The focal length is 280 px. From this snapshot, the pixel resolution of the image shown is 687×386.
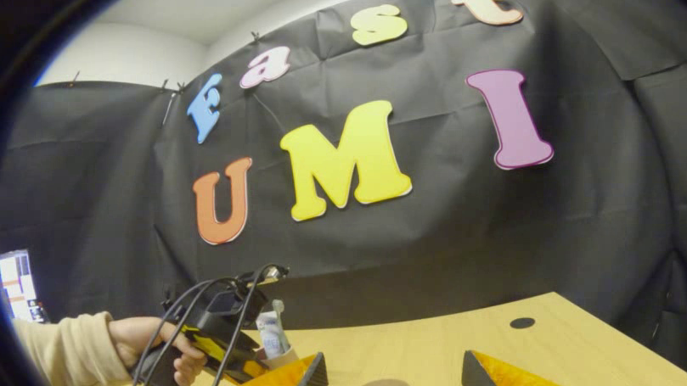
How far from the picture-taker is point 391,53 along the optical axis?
78.2 cm

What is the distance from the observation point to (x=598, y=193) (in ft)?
1.444

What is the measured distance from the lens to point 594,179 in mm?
447

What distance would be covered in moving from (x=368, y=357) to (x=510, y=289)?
391mm

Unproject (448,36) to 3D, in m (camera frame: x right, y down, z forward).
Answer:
(0.294, -0.599, 0.700)

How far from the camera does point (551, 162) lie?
1.646ft

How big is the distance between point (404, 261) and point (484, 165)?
32.8cm

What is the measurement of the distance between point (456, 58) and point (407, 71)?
0.507ft

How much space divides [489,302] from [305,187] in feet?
2.030

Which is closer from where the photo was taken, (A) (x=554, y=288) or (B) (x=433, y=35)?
(A) (x=554, y=288)

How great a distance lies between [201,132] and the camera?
3.597 ft

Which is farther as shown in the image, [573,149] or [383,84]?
[383,84]

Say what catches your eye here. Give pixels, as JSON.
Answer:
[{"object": "toothpaste tube", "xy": [270, 334]}]

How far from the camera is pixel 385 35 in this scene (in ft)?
2.648

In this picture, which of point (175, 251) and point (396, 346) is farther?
point (175, 251)

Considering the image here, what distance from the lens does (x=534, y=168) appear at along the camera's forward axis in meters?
0.518

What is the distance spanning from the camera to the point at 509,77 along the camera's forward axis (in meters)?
0.558

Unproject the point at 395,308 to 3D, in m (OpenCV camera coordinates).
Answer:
(0.127, 0.337, 0.636)
